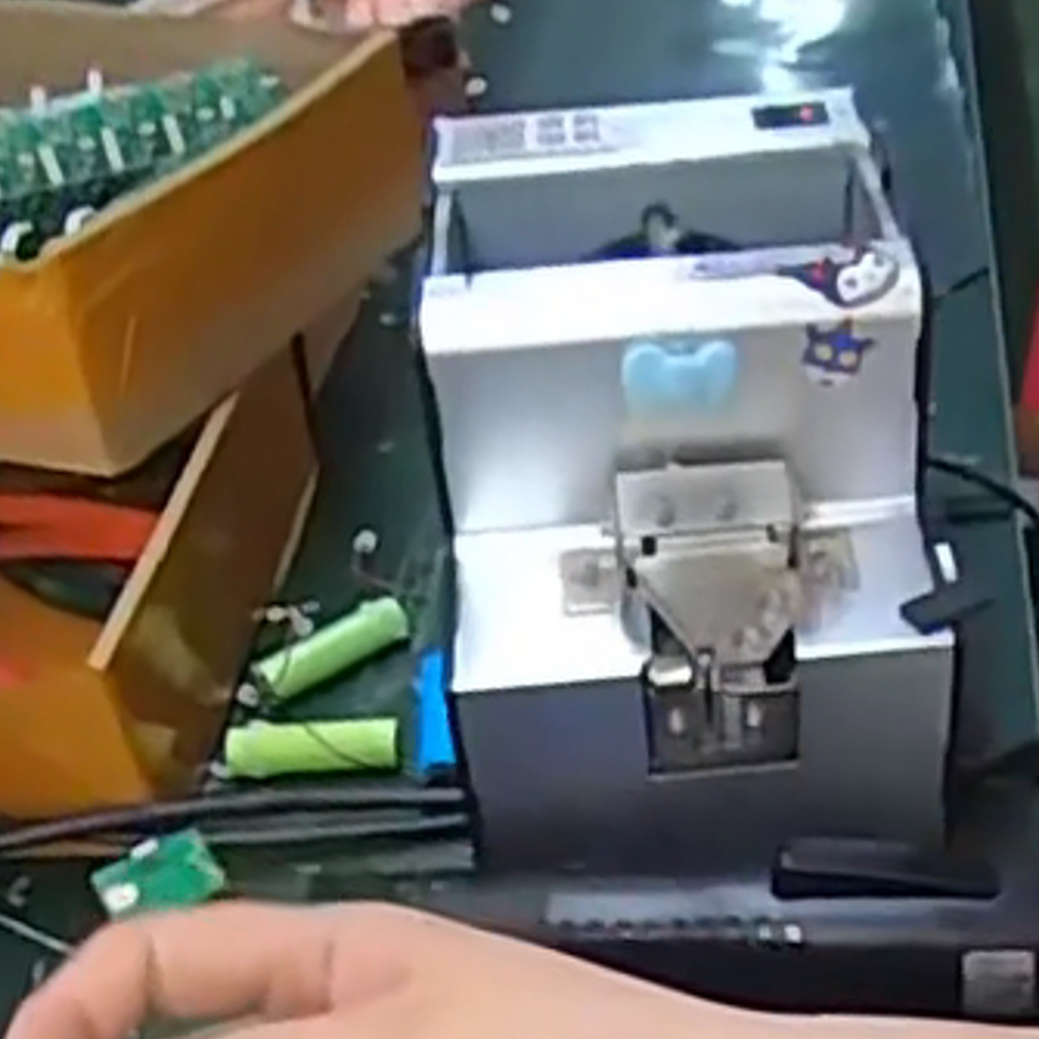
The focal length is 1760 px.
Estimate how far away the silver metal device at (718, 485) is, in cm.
48.2
